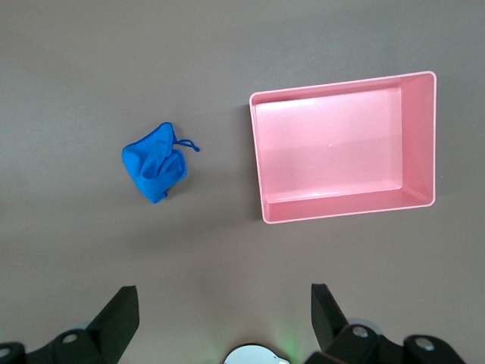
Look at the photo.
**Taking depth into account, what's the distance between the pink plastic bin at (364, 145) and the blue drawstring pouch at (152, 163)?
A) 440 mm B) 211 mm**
A) 440 mm

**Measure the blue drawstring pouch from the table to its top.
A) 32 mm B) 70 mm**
B) 70 mm

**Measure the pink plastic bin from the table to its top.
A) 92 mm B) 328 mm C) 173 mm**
A) 92 mm

